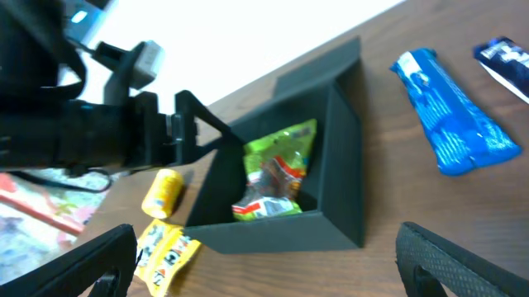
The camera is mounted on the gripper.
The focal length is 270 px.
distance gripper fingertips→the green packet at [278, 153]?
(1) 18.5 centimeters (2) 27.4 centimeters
2
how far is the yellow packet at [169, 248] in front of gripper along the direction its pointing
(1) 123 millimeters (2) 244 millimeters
2
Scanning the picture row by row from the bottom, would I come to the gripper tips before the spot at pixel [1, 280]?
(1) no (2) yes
1
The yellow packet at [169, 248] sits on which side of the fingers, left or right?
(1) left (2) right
1
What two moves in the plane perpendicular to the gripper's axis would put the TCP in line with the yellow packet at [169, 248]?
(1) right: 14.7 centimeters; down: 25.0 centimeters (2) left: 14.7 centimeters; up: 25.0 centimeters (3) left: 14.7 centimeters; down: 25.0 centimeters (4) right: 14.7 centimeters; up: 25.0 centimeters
3
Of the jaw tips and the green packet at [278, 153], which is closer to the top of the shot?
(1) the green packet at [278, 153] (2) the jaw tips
1
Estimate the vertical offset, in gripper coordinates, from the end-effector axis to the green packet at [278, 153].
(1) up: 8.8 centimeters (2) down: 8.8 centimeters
2
